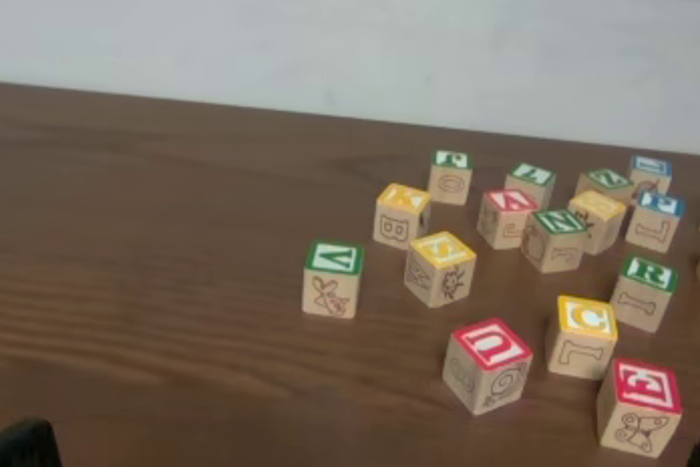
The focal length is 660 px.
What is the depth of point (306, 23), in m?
0.574
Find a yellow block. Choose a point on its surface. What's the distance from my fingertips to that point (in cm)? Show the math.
Where the fingertips would meet: pixel (364, 458), depth ≈ 9.5 cm
Yellow block: pixel (588, 317), depth ≈ 34.1 cm
Ahead = object depth - fingertip depth = 34.1 - 9.5 = 24.6 cm
Right of the fingertips ≈ 11.4 cm
Down from the fingertips ≈ 1.3 cm
Total distance = sqrt(ahead^2 + right^2 + down^2) = sqrt(24.6^2 + 11.4^2 + 1.3^2) = 27.1 cm
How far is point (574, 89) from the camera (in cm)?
59.3
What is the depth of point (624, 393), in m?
0.296
